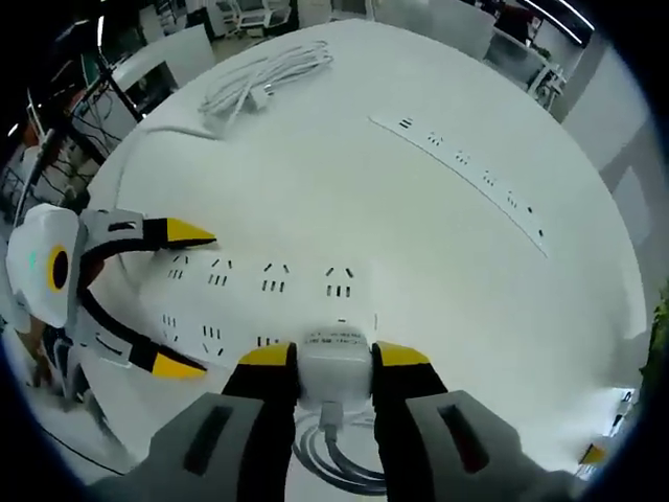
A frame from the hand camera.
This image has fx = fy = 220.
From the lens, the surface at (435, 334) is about 16.0 cm away.
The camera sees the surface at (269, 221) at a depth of 19.2 cm.
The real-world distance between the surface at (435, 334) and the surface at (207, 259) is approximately 19.3 cm.
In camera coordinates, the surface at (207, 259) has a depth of 15.3 cm.
